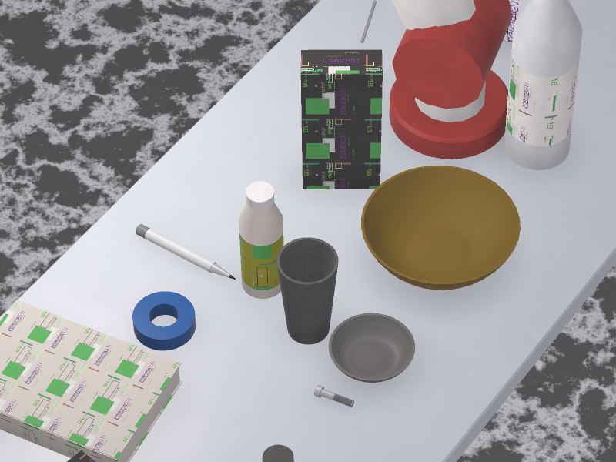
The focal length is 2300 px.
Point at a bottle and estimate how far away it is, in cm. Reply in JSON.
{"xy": [260, 241], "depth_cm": 245.2}
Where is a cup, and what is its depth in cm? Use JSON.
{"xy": [307, 287], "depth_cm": 239.5}
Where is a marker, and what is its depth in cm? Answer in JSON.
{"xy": [181, 250], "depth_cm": 255.5}
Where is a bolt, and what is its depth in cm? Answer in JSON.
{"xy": [333, 396], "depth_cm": 242.2}
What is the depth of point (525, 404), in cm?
318.5
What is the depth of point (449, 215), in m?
2.59
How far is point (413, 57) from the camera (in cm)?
256.7
